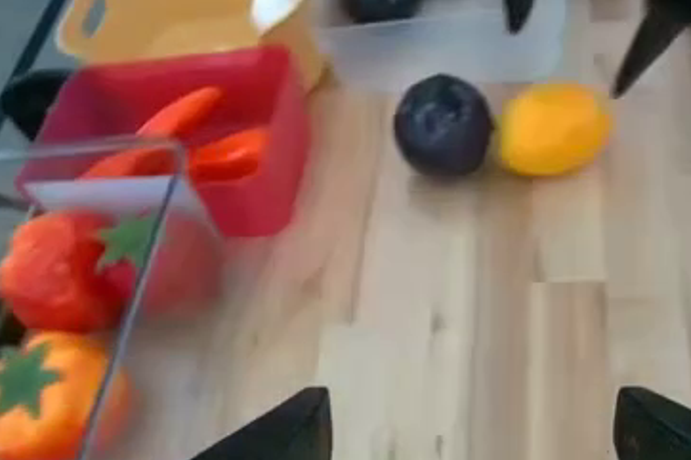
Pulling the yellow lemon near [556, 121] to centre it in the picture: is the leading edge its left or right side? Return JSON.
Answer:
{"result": "left"}
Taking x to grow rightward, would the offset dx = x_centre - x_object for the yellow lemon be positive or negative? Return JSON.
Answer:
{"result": "negative"}
